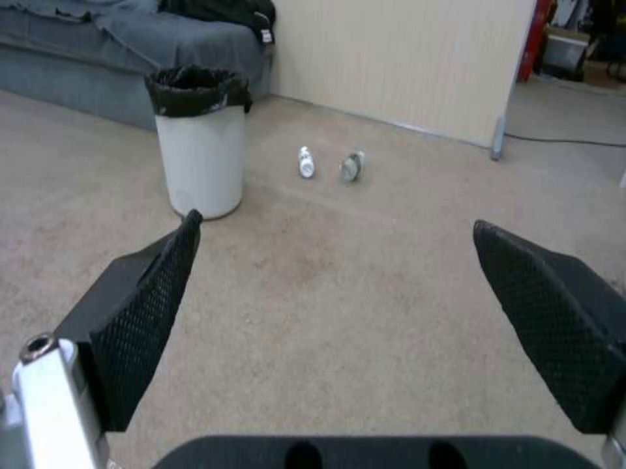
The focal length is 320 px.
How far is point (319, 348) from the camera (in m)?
0.569
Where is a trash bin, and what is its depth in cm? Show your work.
Location: (201, 105)
Opposite edges: (160, 150), (244, 132)
Size in pixels = sqrt((244 - 160)^2 + (150 - 132)^2) = 86 px
Physical size ≈ 21.1 cm
Depth = focal length * physical size / size in pixels = 320 * 21.1 / 86 = 78.5 cm
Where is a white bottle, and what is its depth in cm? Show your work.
Location: (307, 167)
Opposite edges: (305, 146), (307, 178)
Size in pixels = sqrt((307 - 305)^2 + (178 - 146)^2) = 32 px
Physical size ≈ 10.8 cm
Depth = focal length * physical size / size in pixels = 320 * 10.8 / 32 = 108.0 cm
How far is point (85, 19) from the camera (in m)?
1.208
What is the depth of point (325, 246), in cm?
80.7
